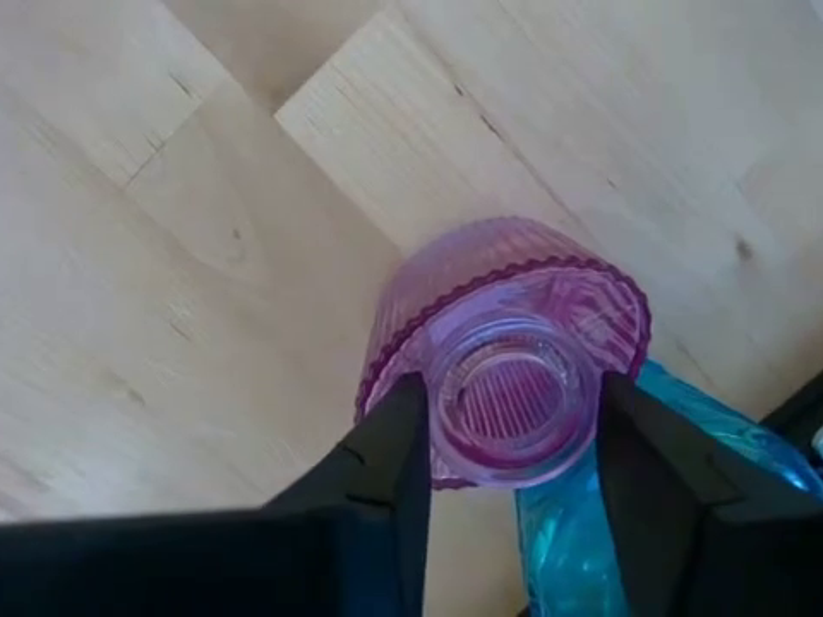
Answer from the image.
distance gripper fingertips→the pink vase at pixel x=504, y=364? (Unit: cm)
0.8 centimeters
